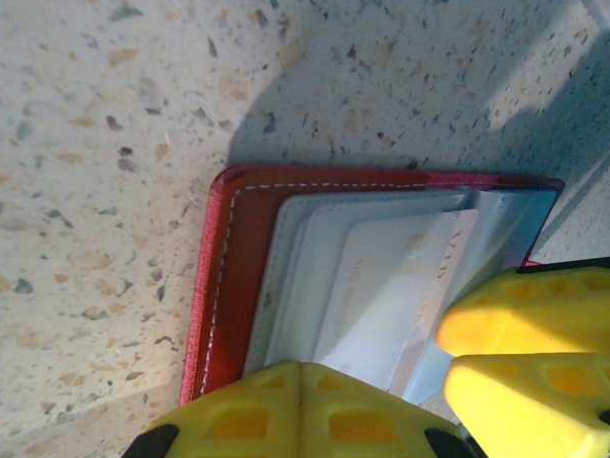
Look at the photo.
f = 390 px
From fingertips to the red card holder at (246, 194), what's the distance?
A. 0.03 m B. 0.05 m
B.

